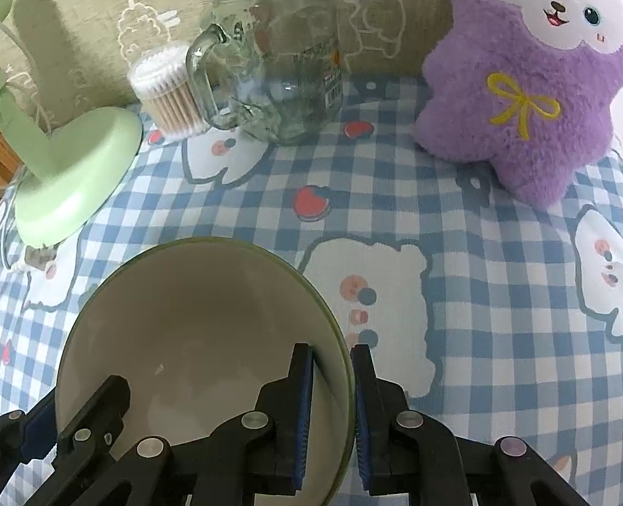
front-most of the spot at pixel x=471, y=445, the spot at pixel x=422, y=284: spot at pixel x=471, y=445
more distant of the spot at pixel x=123, y=232 / the spot at pixel x=462, y=142: spot at pixel x=123, y=232
which farther the spot at pixel x=607, y=214 or the spot at pixel x=119, y=33: spot at pixel x=119, y=33
